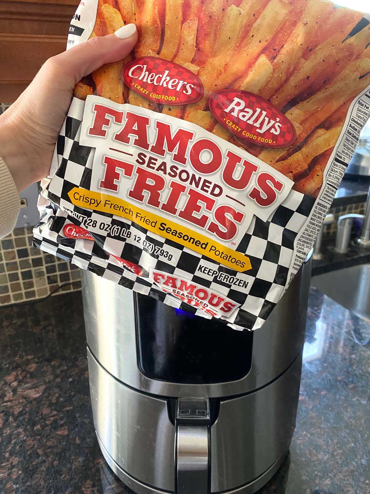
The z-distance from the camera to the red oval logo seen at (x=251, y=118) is 442 mm.
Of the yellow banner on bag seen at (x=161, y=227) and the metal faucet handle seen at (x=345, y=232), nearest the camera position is the yellow banner on bag.
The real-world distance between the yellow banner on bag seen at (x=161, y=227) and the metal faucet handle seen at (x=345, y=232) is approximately 789 mm.
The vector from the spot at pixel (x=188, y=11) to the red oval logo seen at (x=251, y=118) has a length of 104 mm.
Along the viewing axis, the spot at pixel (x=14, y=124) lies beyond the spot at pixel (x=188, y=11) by 97 mm.
